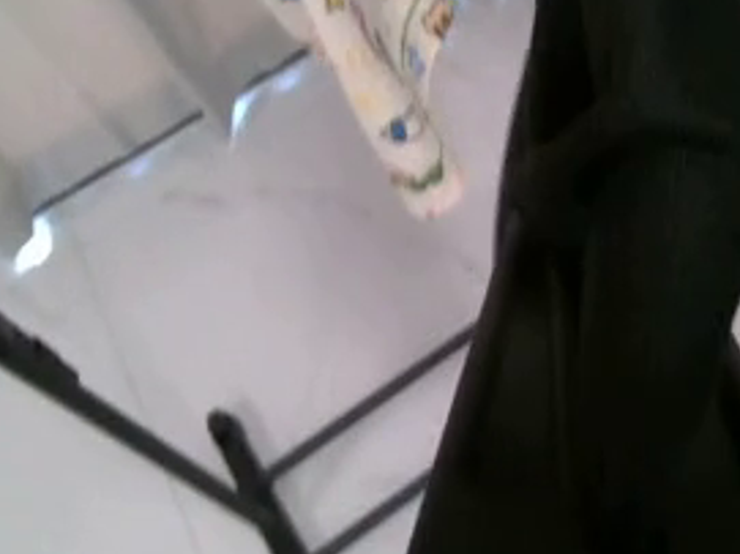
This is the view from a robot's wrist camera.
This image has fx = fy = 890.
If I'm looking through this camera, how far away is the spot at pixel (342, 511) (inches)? 47.4 inches
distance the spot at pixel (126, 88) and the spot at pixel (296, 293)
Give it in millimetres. 409 millimetres
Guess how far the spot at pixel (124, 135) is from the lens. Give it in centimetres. 152.7 centimetres
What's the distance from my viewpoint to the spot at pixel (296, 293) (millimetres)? 1406 millimetres
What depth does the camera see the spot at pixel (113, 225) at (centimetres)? 159.8 centimetres
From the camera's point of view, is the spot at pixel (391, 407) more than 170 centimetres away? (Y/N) N
